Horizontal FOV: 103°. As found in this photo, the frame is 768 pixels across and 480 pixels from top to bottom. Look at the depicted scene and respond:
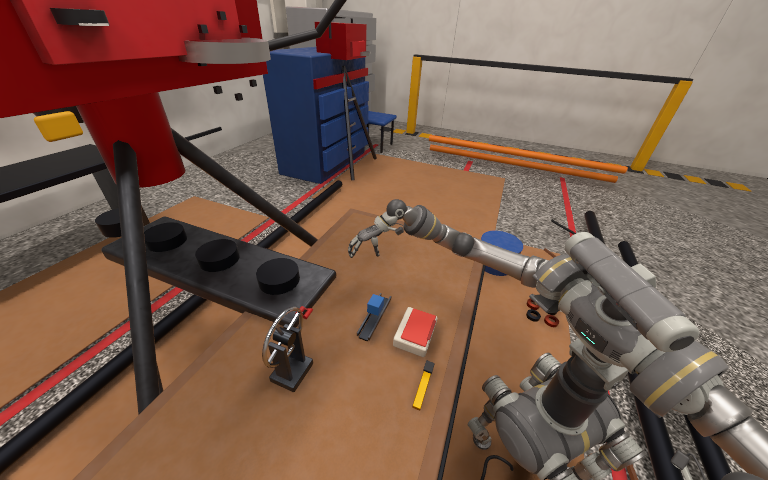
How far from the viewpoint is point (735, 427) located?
0.635 metres

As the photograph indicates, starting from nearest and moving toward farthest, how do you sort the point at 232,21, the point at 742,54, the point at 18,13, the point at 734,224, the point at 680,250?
1. the point at 18,13
2. the point at 232,21
3. the point at 680,250
4. the point at 734,224
5. the point at 742,54

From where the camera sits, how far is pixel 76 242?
290.1 centimetres

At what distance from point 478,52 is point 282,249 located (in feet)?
17.335

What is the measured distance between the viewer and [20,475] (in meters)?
1.438

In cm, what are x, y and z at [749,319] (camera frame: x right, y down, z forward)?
(298.4, 64.9, 249.8)

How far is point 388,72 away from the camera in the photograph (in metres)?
6.468

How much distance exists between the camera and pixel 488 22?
5.404 metres

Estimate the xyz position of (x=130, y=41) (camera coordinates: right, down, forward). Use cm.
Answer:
(-70.3, -55.0, 84.8)

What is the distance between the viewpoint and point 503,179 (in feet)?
14.797

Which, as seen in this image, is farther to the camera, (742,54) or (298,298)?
(742,54)

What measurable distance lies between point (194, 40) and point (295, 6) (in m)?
4.861

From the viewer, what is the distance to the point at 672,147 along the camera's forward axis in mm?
5360

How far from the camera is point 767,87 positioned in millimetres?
4574

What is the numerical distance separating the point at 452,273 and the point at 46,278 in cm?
321.0

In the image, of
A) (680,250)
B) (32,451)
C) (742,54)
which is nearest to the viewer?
(32,451)

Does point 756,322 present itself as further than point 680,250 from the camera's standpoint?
No

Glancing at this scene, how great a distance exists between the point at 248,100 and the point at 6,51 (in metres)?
5.058

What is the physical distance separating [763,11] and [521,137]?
332.2 cm

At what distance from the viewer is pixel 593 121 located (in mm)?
5587

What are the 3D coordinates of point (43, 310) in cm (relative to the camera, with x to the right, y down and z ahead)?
(-246.3, 51.0, 221.3)

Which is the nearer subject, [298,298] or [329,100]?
[298,298]

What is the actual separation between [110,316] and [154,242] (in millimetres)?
1236
